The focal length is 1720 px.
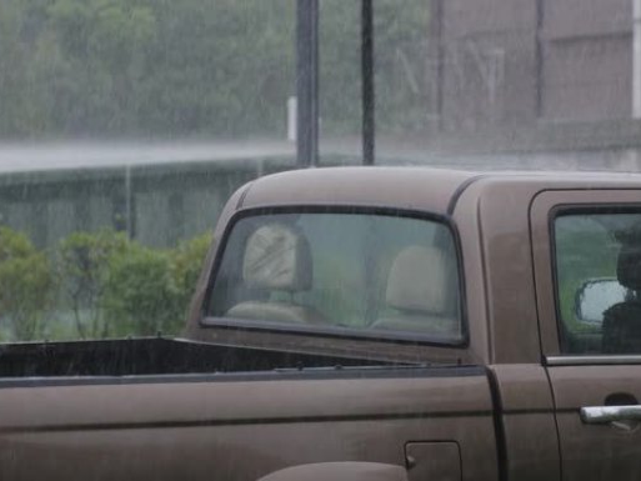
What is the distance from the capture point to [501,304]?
4851mm

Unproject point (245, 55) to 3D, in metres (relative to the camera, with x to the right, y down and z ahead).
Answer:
(-1.98, -4.90, 45.44)

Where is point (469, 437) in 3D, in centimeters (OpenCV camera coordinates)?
(39, 52, 453)

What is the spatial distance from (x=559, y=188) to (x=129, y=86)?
1578 inches

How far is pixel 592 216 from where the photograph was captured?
17.1 ft

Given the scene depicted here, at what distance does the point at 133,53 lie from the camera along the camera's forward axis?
4332 centimetres

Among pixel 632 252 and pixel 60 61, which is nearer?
pixel 632 252

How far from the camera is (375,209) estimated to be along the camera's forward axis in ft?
18.1

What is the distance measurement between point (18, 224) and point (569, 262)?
22.9 meters

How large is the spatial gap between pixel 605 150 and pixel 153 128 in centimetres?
1884

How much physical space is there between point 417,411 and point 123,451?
0.82 m

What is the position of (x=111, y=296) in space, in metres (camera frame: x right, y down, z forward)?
(-2.19, 0.59, 18.02)

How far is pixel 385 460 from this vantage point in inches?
175

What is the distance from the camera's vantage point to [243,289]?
598cm

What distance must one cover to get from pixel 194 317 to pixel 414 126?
116ft

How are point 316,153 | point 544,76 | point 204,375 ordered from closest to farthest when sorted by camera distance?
point 204,375, point 316,153, point 544,76

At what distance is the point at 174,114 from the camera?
1760 inches

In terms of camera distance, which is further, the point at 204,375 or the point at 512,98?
the point at 512,98

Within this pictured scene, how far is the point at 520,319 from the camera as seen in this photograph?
15.9 ft

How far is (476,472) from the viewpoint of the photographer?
4.53 meters

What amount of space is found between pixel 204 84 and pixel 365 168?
124ft

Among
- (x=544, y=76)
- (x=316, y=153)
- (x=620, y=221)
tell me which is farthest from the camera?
(x=544, y=76)
